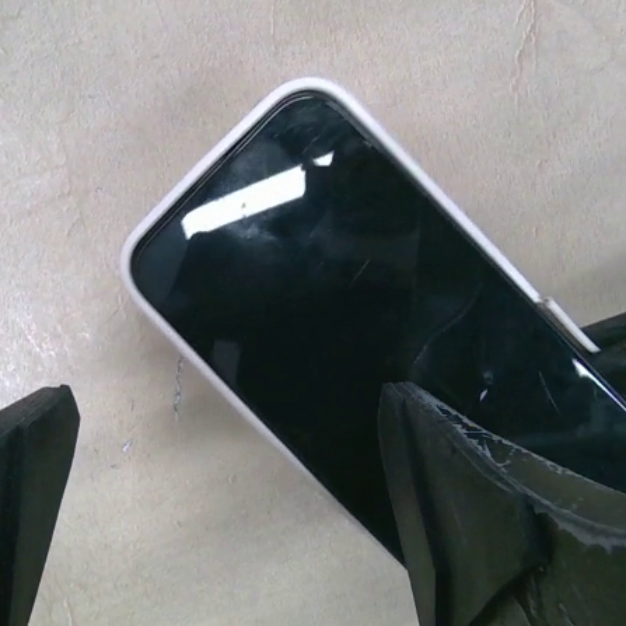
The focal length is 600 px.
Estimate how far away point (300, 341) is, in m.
0.15
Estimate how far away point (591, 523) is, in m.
0.07
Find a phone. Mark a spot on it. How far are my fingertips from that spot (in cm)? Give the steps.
Where the fingertips would meet: at (229, 397), depth ≈ 14.8 cm
Phone: at (315, 275), depth ≈ 15.0 cm
Ahead = object depth - fingertip depth = 15.0 - 14.8 = 0.2 cm
Right of the fingertips ≈ 2.1 cm
Down from the fingertips ≈ -3.0 cm
Total distance = √(ahead² + right² + down²) = √(0.2² + 2.1² + (-3.0)²) = 3.7 cm
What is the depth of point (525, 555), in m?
0.07
